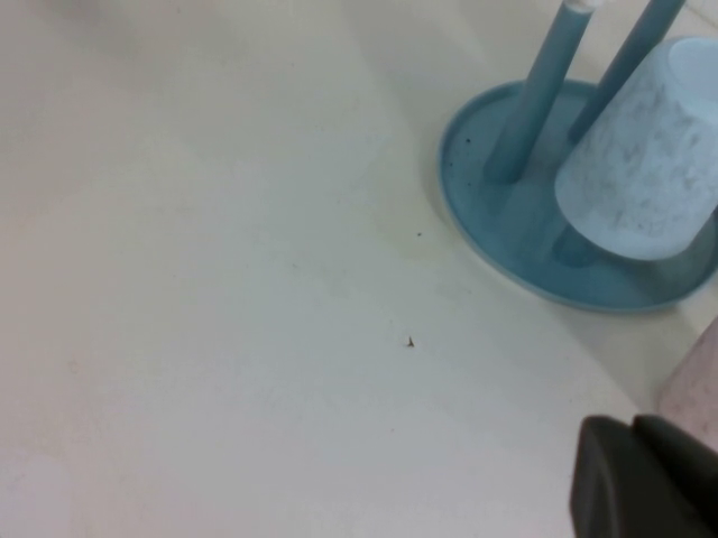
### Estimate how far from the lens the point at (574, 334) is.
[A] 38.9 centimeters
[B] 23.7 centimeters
[A] 38.9 centimeters

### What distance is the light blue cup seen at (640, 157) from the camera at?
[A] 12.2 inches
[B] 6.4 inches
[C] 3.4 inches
[A] 12.2 inches

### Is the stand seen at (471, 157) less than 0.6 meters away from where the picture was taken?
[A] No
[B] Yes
[B] Yes

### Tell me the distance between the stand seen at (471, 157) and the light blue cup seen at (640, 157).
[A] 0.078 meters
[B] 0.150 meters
[B] 0.150 meters

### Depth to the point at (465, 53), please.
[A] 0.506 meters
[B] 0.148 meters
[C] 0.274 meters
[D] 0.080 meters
[A] 0.506 meters

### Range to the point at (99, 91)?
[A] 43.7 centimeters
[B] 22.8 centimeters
[A] 43.7 centimeters

